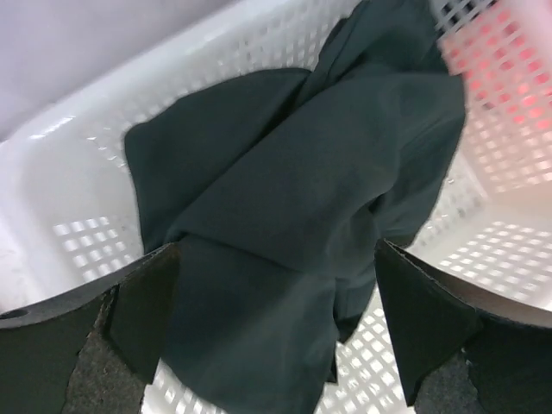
Question: What's the camera's distance to the point at [324, 341]?
Answer: approximately 23.3 cm

Question: Guess how far the point at [443, 228] is from the lens.
Answer: approximately 31.2 cm

Question: For the point at [301, 33] and the point at [21, 191], which is farther from the camera?
Answer: the point at [301, 33]

Question: Is the point at [250, 312] nearer to the camera than the point at [405, 84], or the other way round?
Answer: the point at [250, 312]

Question: The point at [491, 249] is how far from the camera?
Answer: approximately 29.0 cm

